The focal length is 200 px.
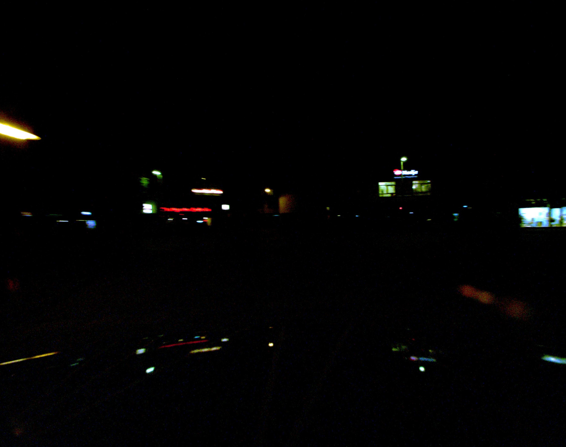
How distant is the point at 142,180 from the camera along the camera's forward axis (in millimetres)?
23631

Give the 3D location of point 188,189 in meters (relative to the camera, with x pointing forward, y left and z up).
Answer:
(31.87, 15.30, 5.81)

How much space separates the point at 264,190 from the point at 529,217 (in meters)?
43.6

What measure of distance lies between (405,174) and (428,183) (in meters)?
3.00

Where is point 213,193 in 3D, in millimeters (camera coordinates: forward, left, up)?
(33871, 12031, 5517)

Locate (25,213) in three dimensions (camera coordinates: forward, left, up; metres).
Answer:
(32.88, 42.79, 2.09)

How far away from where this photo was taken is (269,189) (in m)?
41.4

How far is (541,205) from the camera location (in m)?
26.8

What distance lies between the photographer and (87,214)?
101 ft

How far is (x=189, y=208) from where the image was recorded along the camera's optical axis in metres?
31.9

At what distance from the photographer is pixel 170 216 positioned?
30.7 metres

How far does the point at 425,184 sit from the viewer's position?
24542 millimetres

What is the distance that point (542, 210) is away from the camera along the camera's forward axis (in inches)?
914

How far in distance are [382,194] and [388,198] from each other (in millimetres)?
914

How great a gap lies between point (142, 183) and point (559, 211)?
48776 millimetres

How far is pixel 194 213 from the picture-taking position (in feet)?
105
